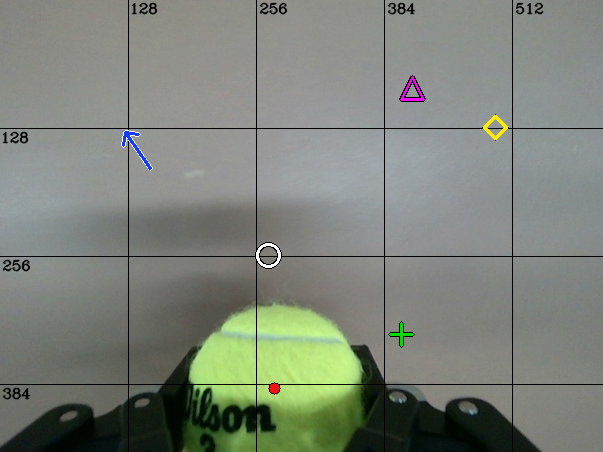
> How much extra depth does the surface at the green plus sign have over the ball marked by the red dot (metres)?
approximately 0.162 m
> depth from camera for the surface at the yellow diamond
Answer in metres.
approximately 0.259 m
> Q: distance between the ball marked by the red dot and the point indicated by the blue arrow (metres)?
approximately 0.221 m
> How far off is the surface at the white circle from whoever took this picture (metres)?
approximately 0.262 m
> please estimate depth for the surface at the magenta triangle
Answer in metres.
approximately 0.256 m
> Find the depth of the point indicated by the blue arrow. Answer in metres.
approximately 0.255 m
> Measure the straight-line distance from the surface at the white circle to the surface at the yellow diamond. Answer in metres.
approximately 0.186 m
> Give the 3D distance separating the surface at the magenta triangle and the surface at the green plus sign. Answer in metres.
approximately 0.177 m
